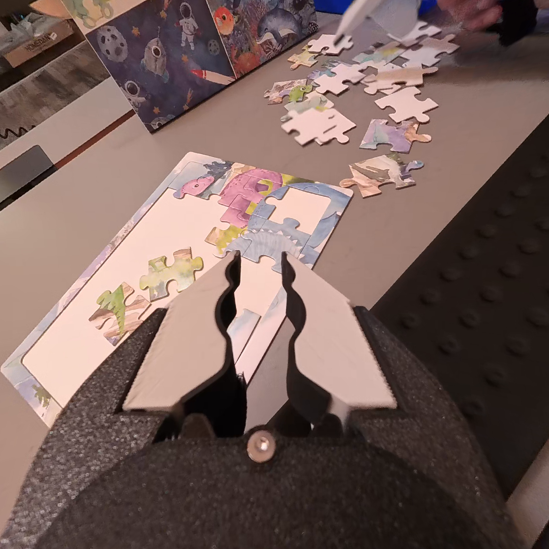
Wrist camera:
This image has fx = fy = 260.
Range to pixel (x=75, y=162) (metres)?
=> about 0.375 metres
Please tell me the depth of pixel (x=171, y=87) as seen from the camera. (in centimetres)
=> about 35.0 centimetres
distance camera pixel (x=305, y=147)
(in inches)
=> about 11.5 inches
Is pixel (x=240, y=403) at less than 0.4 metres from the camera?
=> yes
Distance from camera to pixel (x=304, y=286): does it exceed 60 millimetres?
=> yes
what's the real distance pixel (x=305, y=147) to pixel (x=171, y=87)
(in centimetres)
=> about 21.5 centimetres
